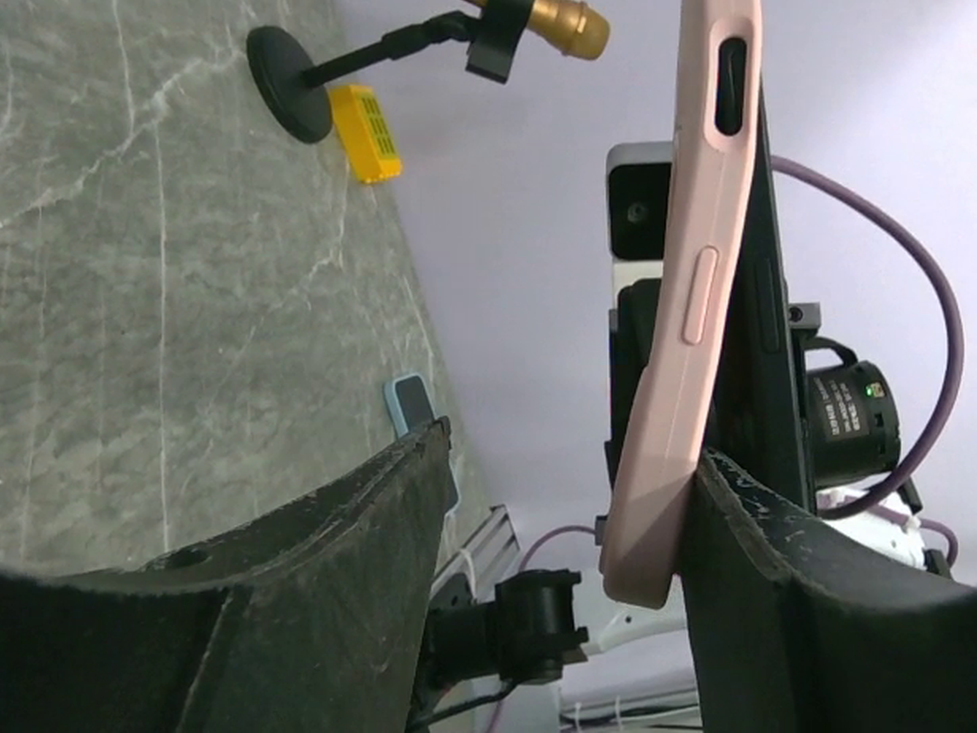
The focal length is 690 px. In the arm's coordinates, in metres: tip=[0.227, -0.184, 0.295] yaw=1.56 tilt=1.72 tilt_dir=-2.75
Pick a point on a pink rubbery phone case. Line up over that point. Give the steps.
Pink rubbery phone case: at (722, 15)
Going straight down, the gripper lands: left of the picture
Gap right in the picture ≈ -0.066 m, after correcting for the viewing angle (in raw pixels, the point is right of the landing spot)
Gap up in the picture ≈ 0.014 m
Picture right, in the arm's axes = (cos(yaw), sin(yaw)) = (cos(1.56), sin(1.56)) = (0.011, 1.000)
Picture up, in the arm's axes = (-sin(yaw), cos(yaw)) = (-1.000, 0.011)
Move = gap right × picture right + gap up × picture up = -0.066 × (0.011, 1.000) + 0.014 × (-1.000, 0.011) = (-0.015, -0.066) m
Target = tip + move = (0.227, -0.184) + (-0.015, -0.066) = (0.212, -0.250) m
Distance to move = √((-0.015)² + (-0.066)²) = 0.068 m
Lined up before moving (within 0.02 m)? 0.068 ≥ 0.02, so no
